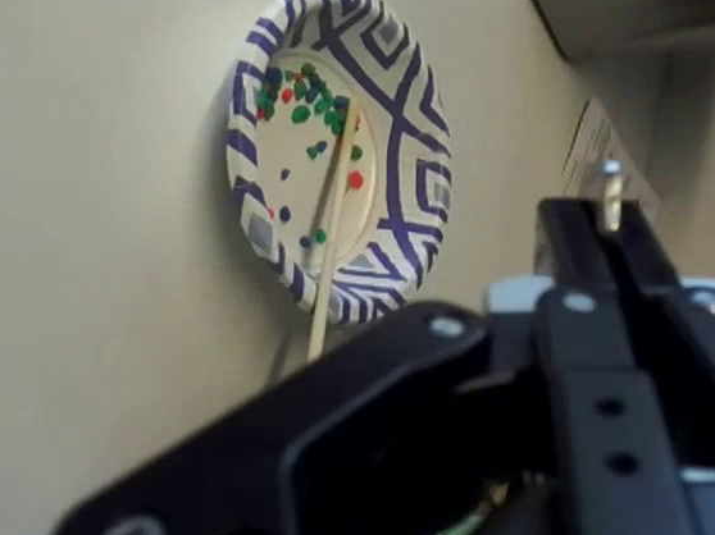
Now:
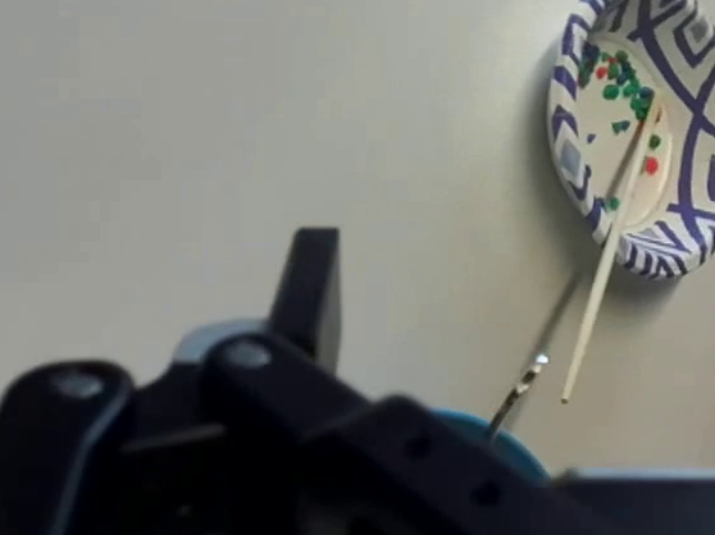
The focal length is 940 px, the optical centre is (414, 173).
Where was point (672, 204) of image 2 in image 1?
[382, 219]
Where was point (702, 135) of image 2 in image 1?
[405, 138]
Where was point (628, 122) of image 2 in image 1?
[324, 141]
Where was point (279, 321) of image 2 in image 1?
on the gripper
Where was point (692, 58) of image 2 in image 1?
[384, 60]
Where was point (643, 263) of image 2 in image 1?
[358, 313]
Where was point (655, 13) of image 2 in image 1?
[338, 22]
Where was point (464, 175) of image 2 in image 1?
[138, 270]
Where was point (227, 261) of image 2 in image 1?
out of view
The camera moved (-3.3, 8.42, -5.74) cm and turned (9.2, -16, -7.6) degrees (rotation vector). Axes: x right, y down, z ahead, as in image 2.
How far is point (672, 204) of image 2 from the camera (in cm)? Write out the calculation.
Same point in image 1: (382, 219)
Lens distortion: small
With the camera's turn undone = (382, 219) rotated by (-9.2, 16, 7.6) degrees = (635, 390)
Shift in y = 390 - 204 = 186 px
Pixels from centre = 390 - 173 = 217 px
Depth = (focal length × move down - pixels from centre × move ahead) / shift = (940 × 8.42 - 217 × (-5.74)) / 186 = (7914.8 - (-1245.58)) / 186 = 9160.38 / 186 = 49.2 cm
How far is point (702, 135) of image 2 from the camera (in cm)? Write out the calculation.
Same point in image 1: (405, 138)
Lens distortion: small
With the camera's turn undone = (405, 138) rotated by (-9.2, 16, 7.6) degrees = (669, 309)
Shift in y = 309 - 135 = 174 px
Pixels from centre = 309 - 173 = 136 px
Depth = (focal length × move down - pixels from centre × move ahead) / shift = (940 × 8.42 - 136 × (-5.74)) / 174 = (7914.8 - (-780.64)) / 174 = 8695.44 / 174 = 50.0 cm
